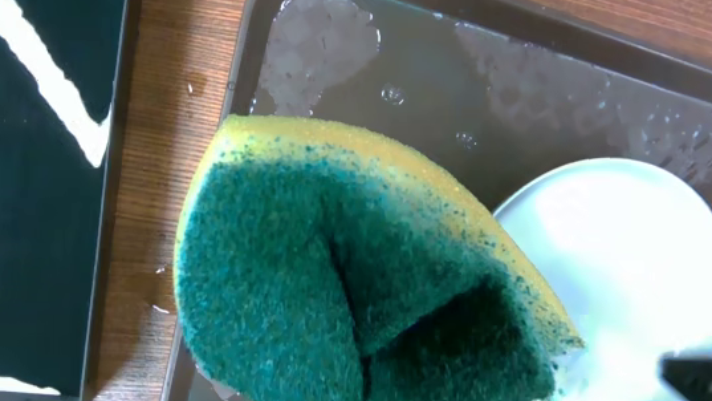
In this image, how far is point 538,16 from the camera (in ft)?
0.793

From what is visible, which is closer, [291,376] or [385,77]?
[291,376]

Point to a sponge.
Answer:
(348, 308)

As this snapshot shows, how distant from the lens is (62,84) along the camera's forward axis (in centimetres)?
19.9

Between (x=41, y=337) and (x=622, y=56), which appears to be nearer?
(x=41, y=337)

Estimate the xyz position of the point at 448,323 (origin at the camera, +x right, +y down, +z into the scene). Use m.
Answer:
(0.015, 0.020, 0.071)

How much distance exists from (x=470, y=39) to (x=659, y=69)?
120 millimetres

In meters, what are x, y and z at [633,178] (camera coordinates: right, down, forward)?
(0.153, -0.012, 0.245)

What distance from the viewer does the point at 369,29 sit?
0.228m

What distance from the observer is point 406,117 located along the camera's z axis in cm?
23.6

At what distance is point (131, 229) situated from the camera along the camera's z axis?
0.703 ft

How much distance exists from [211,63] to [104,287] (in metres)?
0.127

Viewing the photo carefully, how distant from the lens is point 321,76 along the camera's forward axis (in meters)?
0.225

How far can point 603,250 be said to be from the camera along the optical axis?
0.849 ft

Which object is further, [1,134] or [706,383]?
[706,383]

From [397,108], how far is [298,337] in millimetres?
186

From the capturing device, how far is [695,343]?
271 millimetres

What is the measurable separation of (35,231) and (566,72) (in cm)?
29.6
